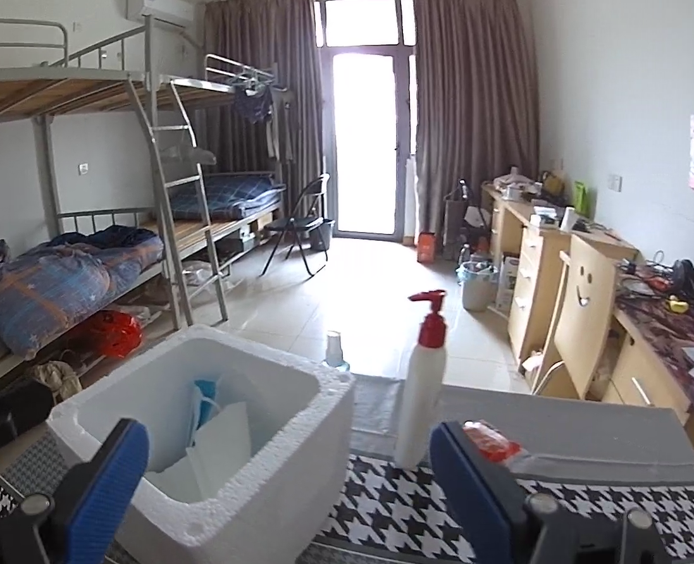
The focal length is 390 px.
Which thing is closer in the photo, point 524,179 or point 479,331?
point 479,331

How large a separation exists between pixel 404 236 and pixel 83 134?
3.093 metres

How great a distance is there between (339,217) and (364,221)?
26.3cm

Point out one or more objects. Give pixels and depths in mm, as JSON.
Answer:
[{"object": "desk", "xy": [572, 443], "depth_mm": 415}, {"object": "white pump bottle", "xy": [424, 386], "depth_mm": 354}, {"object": "small red packet", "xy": [490, 439], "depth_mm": 397}]

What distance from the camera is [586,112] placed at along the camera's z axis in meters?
2.056

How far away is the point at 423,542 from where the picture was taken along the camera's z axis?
299 mm

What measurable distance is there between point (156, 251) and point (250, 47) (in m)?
2.725

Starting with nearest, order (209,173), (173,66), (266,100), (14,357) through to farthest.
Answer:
(14,357) < (266,100) < (173,66) < (209,173)

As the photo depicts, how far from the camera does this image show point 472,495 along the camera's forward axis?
3.26 inches

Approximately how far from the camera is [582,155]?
7.241 ft

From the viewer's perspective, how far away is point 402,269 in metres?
3.269

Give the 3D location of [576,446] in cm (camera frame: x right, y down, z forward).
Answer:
(31.0, 20.1, 41.0)

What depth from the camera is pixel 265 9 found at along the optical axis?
320.1 centimetres

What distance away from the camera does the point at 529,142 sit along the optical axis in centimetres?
322.0

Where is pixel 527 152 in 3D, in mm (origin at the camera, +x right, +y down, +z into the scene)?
(1741, -1236, 3256)

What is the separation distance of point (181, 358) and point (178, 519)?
0.605 feet

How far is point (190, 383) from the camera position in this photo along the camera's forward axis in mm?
332

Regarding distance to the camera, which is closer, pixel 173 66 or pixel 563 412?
pixel 563 412
